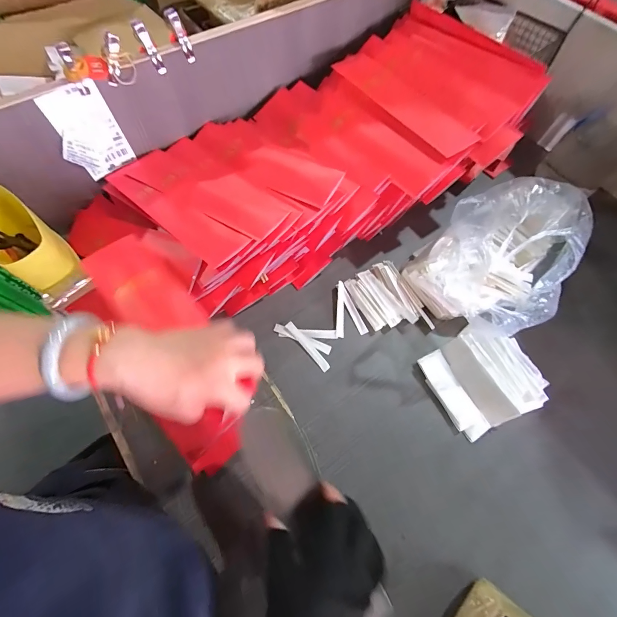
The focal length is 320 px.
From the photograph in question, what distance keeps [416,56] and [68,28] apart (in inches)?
29.13

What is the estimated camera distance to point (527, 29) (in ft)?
1.944

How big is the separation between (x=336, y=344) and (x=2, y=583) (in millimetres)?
391

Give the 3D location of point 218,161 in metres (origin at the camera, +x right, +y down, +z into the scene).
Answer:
(-0.145, -0.237, 0.516)

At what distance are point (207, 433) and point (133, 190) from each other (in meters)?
0.381

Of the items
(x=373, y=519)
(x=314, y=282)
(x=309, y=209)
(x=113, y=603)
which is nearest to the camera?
(x=113, y=603)

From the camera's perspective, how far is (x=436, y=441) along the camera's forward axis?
1.417 feet

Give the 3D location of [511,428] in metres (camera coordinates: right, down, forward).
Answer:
(0.285, 0.168, 0.449)

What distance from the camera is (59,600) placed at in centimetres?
17.7

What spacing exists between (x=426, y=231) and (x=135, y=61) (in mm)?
523

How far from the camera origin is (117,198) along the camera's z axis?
20.33 inches

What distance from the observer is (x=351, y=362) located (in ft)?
1.577

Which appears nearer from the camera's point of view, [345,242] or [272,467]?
[272,467]

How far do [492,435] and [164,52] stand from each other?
70.9cm

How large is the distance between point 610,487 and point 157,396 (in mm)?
590

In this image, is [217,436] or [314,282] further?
[314,282]

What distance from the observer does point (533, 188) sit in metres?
0.481

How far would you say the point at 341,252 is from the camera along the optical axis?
55.9cm

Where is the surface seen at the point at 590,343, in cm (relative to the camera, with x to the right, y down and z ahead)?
(44.5, 5.5, 50.5)

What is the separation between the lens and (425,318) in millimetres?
505

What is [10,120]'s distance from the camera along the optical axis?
40.7 centimetres

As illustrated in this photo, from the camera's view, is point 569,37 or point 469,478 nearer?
point 469,478

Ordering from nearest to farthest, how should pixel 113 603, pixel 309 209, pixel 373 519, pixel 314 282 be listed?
pixel 113 603, pixel 373 519, pixel 309 209, pixel 314 282
